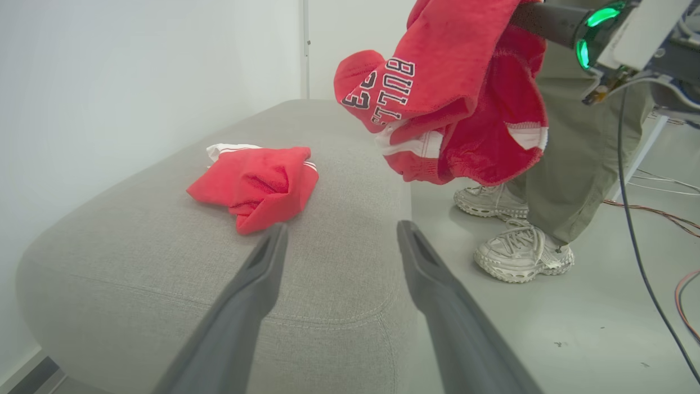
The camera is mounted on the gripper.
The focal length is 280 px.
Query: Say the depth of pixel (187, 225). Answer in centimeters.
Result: Somewhere near 36.7 centimeters.
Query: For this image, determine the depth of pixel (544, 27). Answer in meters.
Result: Somewhere near 0.206 meters.
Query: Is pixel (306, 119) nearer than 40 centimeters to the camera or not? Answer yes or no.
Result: no
